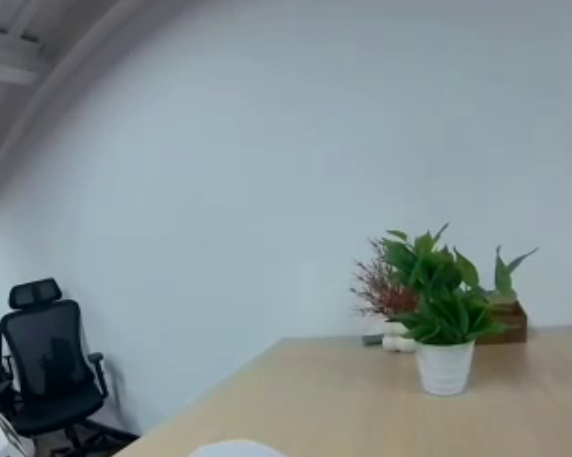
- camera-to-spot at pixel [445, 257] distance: 405 mm
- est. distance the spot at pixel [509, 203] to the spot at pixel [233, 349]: 1102 mm
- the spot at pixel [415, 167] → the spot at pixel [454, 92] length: 281 mm
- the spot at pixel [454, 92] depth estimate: 839 mm
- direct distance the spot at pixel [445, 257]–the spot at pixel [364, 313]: 530 mm
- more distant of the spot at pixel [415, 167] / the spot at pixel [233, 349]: the spot at pixel [233, 349]
